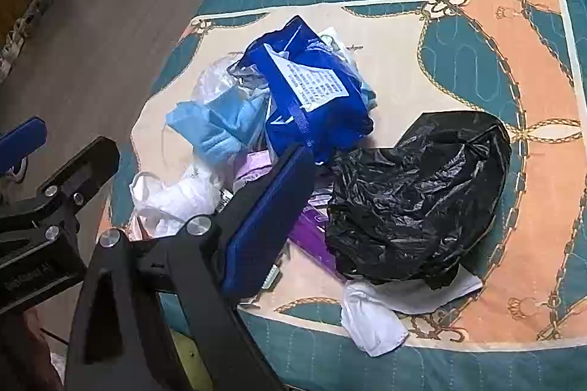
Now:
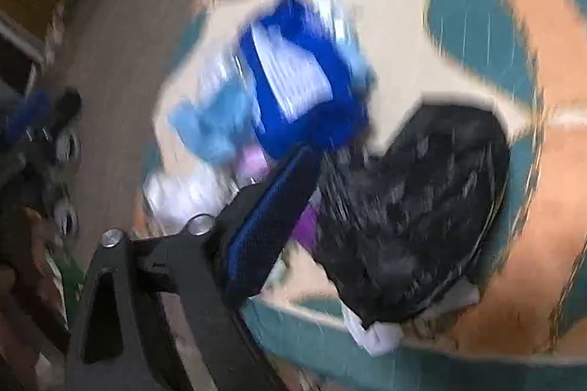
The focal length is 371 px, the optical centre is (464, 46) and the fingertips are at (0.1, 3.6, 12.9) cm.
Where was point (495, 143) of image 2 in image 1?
[500, 133]
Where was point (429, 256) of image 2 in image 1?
[447, 228]
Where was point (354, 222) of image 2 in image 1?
[370, 204]
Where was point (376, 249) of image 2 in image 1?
[392, 227]
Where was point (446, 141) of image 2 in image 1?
[453, 138]
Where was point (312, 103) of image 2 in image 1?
[330, 101]
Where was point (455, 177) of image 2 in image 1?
[465, 164]
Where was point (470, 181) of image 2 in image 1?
[478, 166]
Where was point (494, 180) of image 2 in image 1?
[502, 160]
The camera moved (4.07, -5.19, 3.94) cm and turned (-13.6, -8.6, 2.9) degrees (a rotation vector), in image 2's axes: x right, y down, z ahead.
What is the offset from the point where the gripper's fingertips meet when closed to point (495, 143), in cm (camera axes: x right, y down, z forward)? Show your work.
Match in image 1: (500, 133)
Lens distortion: small
Corrected for the turn = (500, 133) rotated by (13.6, 8.6, -2.9) degrees = (558, 41)
Shift in y = 41 - 143 = -102 px
Pixels from centre = 41 - 46 = -5 px
Depth = (focal length * move down - pixels from centre * move ahead) / shift = (371 * (-5.19) - (-5) * 3.94) / (-102) = (-1925.49 - (-19.7)) / (-102) = -1905.79 / (-102) = 18.7 cm
Right of the camera = (x - centre x) * depth / focal length = (495 - 464) * 18.7 / 371 = 1.6 cm
Down from the camera = (y - centre y) * depth / focal length = (143 - 46) * 18.7 / 371 = 4.9 cm
Offset = (right, down, depth) - fingertips = (1.6, 4.9, 18.7) - (0.1, 3.6, 12.9) = (1.5, 1.3, 5.8) cm
Between the fingers? no
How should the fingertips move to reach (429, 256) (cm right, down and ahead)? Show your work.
Match in image 1: (447, 228)
Lens distortion: too large to triangulate
Depth by eye ≈ 15.6 cm
Right of the camera ≈ -1.7 cm
Down from the camera ≈ 10.0 cm
Offset = (right, down, depth) - fingertips = (-1.7, 10.0, 15.6) - (0.1, 3.6, 12.9) = (-1.8, 6.4, 2.7) cm
Between the fingers? no
